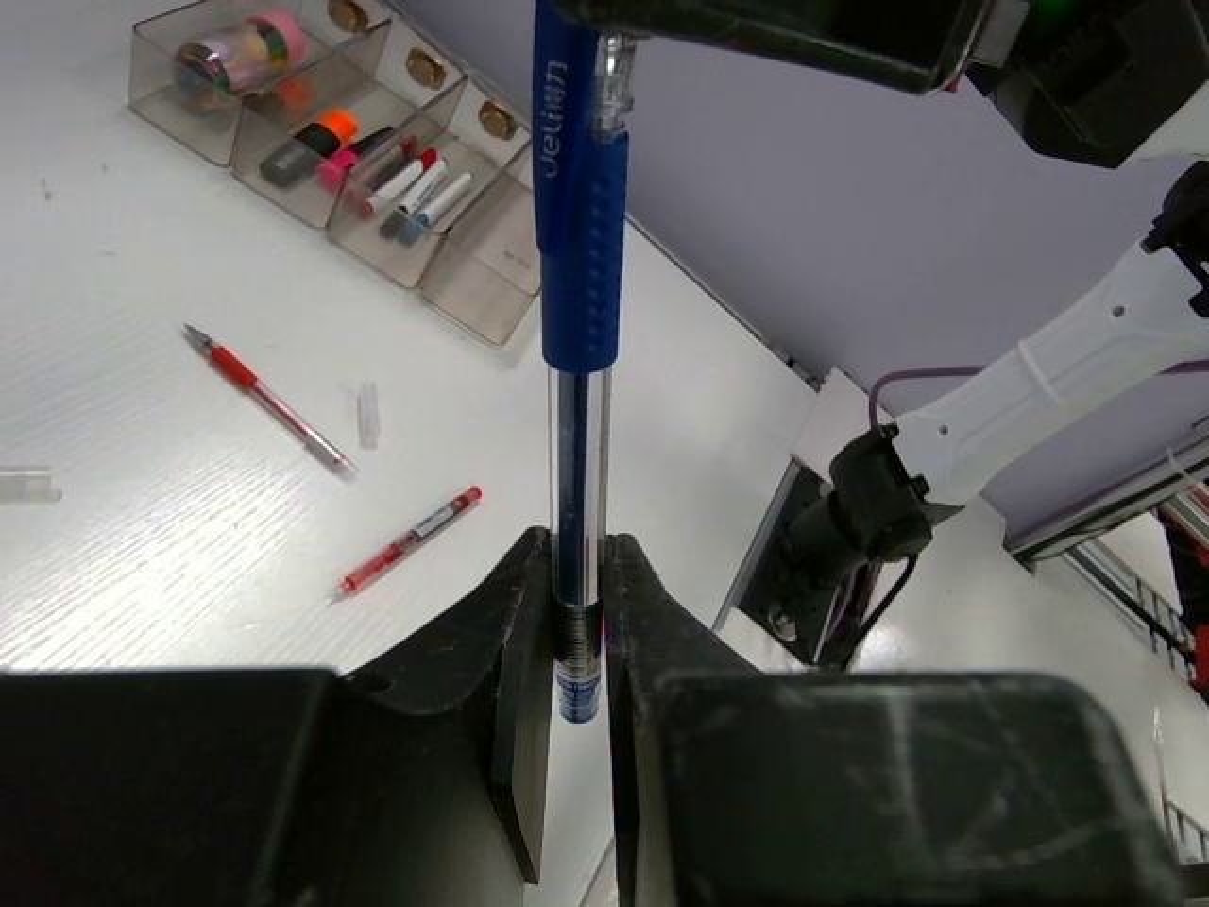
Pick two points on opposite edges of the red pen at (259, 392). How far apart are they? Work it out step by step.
Real span ≈ 13.2 cm
Opposite edges: (184, 325), (352, 475)
Span in the image = sqrt((352 - 184)^2 + (475 - 325)^2) = 225 px
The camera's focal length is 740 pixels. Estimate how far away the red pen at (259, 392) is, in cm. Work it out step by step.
Distance = focal length * real span / span in the image = 740 * 13.2 / 225 = 43.4 cm
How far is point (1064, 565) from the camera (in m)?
0.88
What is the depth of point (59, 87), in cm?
48.9
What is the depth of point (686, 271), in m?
0.79
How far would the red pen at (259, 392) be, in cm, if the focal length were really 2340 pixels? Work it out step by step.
Distance = focal length * real span / span in the image = 2340 * 13.2 / 225 = 137.3 cm
